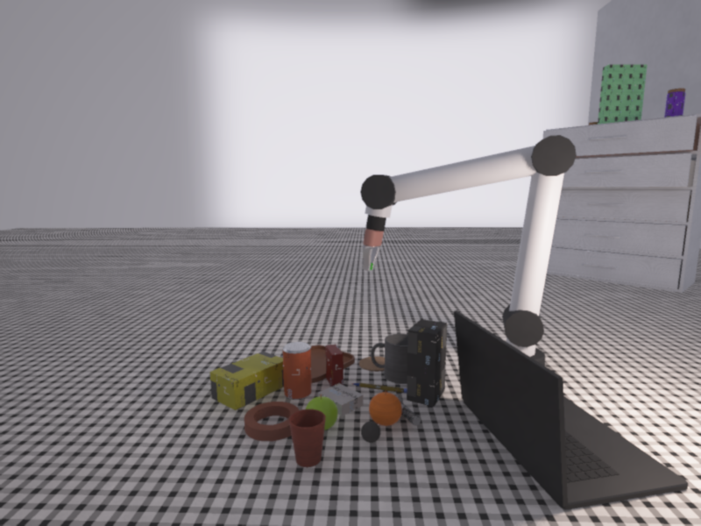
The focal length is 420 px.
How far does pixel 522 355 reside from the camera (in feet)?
2.261

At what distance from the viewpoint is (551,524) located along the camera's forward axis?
62.4 centimetres

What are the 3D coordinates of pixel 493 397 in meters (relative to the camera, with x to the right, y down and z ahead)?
(0.277, 0.260, 0.818)

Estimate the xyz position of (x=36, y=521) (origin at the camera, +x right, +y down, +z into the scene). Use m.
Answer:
(-0.472, 0.388, 0.636)

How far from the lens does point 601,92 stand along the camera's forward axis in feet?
7.140

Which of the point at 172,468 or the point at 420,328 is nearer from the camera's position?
the point at 172,468

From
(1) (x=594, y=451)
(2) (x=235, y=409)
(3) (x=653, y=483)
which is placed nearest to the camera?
(3) (x=653, y=483)

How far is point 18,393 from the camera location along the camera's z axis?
3.405 feet

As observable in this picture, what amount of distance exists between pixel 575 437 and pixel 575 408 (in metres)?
0.127

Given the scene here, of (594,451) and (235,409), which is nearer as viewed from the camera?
(594,451)

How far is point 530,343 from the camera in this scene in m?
1.131

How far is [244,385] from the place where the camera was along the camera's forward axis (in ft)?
3.153

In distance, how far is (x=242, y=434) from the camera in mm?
858

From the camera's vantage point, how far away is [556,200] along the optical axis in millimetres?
1082

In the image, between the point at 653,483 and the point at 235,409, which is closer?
the point at 653,483

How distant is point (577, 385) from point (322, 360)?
0.672 metres

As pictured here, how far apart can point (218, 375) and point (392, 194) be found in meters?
0.650

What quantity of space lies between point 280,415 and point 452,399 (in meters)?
0.399

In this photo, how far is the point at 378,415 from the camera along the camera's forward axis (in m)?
0.863

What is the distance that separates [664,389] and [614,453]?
39.6 cm

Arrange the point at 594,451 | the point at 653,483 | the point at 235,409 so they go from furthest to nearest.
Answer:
the point at 235,409 > the point at 594,451 > the point at 653,483

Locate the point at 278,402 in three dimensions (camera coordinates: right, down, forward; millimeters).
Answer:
(-160, 309, 936)

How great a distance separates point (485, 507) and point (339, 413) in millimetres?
360
